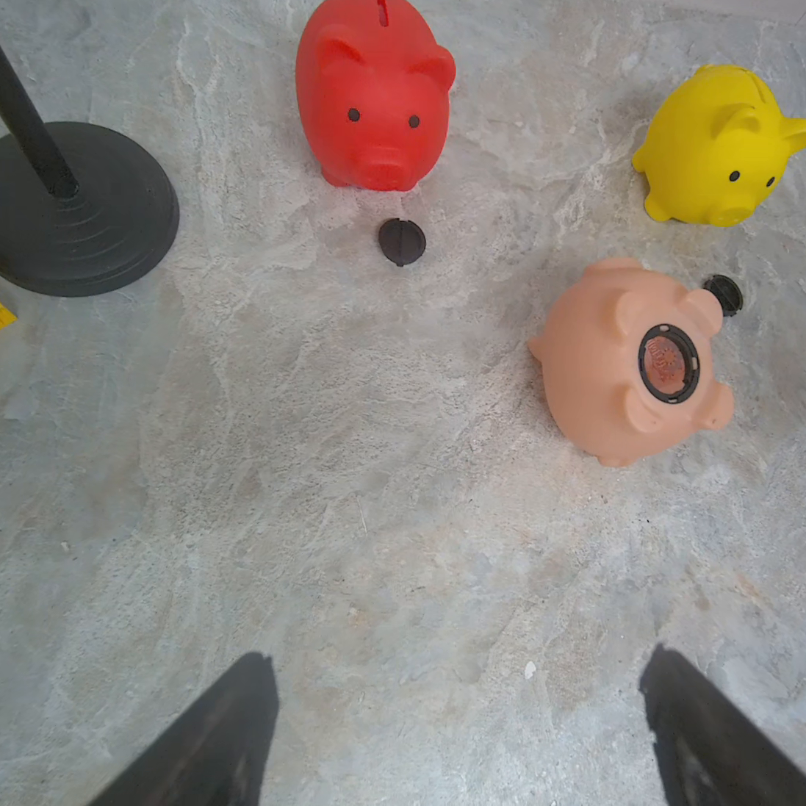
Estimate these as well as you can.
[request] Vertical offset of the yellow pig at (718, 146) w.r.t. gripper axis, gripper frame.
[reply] Up 72 millimeters.
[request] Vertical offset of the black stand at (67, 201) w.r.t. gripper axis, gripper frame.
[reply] Up 49 millimeters.
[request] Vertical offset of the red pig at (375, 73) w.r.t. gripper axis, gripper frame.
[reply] Up 112 millimeters.
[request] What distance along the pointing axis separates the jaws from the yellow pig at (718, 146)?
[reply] About 349 millimeters.
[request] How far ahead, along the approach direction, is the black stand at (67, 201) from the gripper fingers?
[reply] About 244 millimeters.
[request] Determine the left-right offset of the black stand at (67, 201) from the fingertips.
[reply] Left 234 millimeters.
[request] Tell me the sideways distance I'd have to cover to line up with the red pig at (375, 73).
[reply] Left 53 millimeters.
